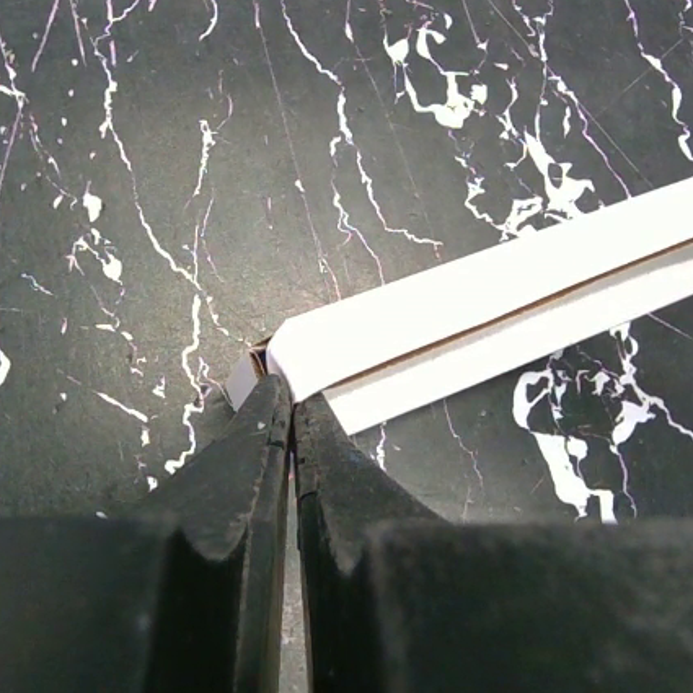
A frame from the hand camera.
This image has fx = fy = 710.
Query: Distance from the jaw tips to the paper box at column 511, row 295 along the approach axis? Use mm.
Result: 18
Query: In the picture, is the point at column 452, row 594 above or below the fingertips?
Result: below
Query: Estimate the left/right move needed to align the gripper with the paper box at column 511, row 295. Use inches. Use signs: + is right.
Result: 2
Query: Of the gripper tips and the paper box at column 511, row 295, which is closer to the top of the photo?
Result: the paper box at column 511, row 295
